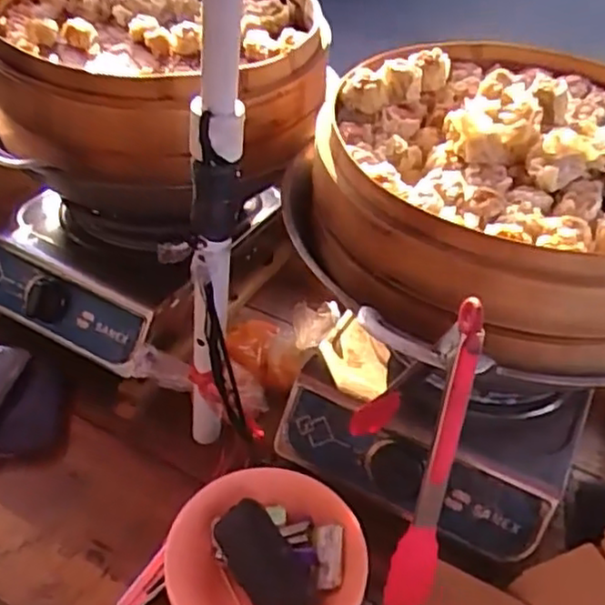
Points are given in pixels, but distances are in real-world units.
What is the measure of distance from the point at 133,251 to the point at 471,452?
467 millimetres

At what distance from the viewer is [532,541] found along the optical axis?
627 millimetres

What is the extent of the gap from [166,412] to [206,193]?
34.1cm

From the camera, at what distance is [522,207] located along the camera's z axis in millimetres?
567

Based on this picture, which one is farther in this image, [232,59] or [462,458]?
[462,458]

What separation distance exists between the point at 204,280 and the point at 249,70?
23.0 centimetres

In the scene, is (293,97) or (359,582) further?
(293,97)

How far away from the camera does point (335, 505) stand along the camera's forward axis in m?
0.63

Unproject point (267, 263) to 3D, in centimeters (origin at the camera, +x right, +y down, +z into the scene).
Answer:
(-5.2, -5.7, 100.3)

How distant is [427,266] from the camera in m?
0.54

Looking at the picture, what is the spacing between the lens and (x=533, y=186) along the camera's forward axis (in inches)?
23.60

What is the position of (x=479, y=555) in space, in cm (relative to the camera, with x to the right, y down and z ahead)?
(16.3, 23.2, 64.4)

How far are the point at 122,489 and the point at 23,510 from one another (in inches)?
3.97

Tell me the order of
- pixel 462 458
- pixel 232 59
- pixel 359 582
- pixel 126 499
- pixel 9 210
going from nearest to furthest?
pixel 232 59, pixel 359 582, pixel 462 458, pixel 126 499, pixel 9 210

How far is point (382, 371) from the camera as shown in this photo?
2.388ft

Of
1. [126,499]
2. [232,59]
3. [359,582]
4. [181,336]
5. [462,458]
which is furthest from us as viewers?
[181,336]

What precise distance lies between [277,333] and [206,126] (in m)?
0.43

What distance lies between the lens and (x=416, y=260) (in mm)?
539

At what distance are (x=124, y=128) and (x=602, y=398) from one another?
63.3 centimetres

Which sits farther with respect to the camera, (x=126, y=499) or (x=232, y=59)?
(x=126, y=499)

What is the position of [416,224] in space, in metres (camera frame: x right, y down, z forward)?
(0.088, -0.060, 0.533)

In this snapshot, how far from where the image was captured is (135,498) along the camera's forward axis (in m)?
0.74

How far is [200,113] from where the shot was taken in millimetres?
524
